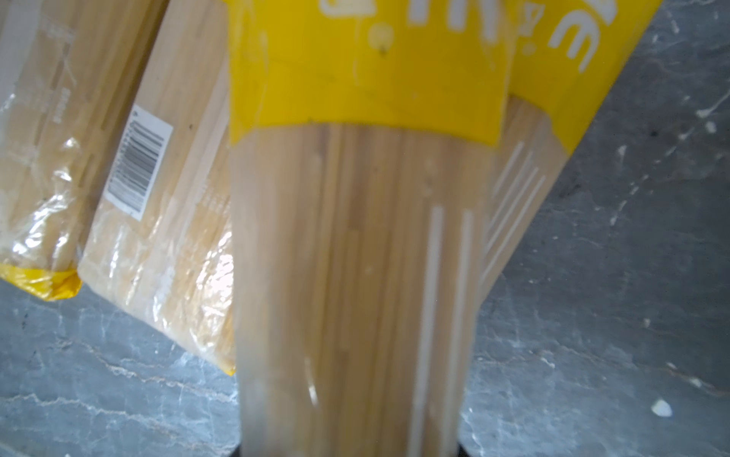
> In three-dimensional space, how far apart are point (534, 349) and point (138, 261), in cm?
Approx. 17.5 cm
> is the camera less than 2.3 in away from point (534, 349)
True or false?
False
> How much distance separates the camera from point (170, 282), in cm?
Approx. 10.4 cm
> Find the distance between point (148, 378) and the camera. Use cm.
Approx. 14.0 cm
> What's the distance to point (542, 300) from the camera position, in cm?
Approx. 11.4 cm
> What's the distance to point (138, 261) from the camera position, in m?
Approx. 0.105 m
